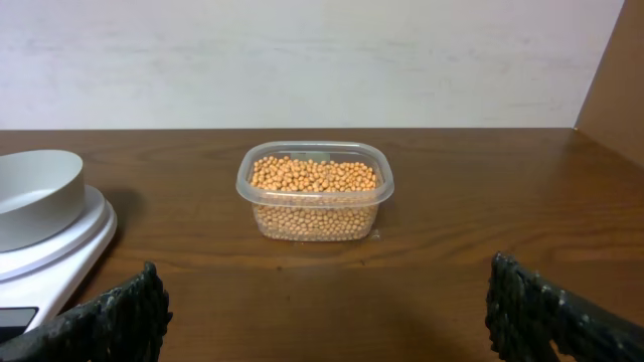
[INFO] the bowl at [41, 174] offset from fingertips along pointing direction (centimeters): 22.3
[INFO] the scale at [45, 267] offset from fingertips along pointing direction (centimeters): 14.6
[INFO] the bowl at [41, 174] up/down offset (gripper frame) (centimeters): 5.9 down
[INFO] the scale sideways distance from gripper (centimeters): 23.4 to the left
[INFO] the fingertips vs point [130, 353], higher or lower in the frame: higher
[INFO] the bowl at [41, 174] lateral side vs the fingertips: left
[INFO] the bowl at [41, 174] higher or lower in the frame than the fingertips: higher
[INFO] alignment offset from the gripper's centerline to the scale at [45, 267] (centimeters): 23.4 to the left and 11.2 down
